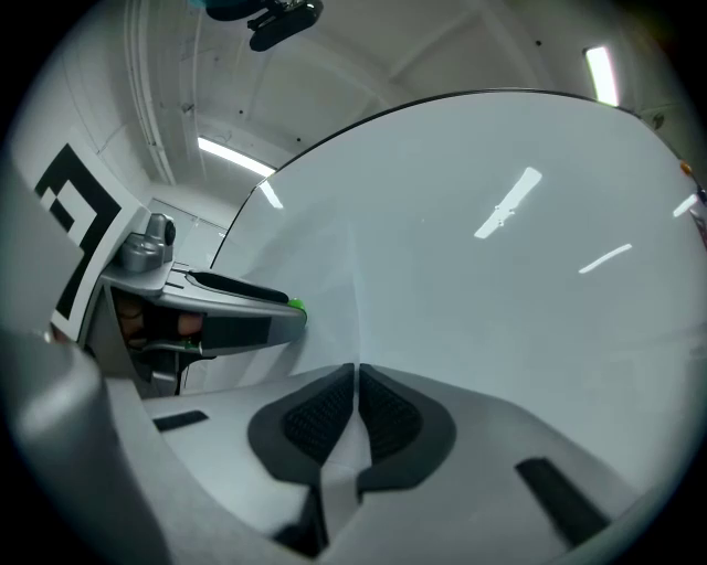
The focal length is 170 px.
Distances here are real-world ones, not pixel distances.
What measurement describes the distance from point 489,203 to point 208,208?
148.09 inches

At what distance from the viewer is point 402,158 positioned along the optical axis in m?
0.171

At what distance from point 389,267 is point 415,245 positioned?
2.6 cm

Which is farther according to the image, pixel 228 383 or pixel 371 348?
pixel 228 383

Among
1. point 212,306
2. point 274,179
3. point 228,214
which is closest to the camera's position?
point 212,306

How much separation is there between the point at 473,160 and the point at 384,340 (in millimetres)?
184

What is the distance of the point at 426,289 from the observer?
104mm

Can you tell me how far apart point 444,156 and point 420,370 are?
0.662 feet

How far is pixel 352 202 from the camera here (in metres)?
0.180

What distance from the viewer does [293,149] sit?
87.52 inches

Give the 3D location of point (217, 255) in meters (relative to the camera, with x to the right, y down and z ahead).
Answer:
(-0.487, -0.093, 0.485)

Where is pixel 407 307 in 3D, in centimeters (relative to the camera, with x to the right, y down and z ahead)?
(3.4, 1.7, 10.6)

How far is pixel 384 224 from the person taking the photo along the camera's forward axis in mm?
143

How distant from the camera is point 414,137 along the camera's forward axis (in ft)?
0.589

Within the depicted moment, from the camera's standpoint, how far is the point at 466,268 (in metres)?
0.095

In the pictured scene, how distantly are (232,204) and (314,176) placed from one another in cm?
343.2

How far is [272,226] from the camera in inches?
10.89

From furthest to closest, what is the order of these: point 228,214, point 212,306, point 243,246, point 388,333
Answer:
point 228,214 → point 243,246 → point 388,333 → point 212,306

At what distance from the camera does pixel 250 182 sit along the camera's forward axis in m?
2.694

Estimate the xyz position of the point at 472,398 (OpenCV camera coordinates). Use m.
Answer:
(0.066, 0.066, 0.071)

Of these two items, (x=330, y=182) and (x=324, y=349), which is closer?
(x=324, y=349)

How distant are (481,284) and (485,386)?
5.9cm

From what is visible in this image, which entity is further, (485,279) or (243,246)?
(243,246)
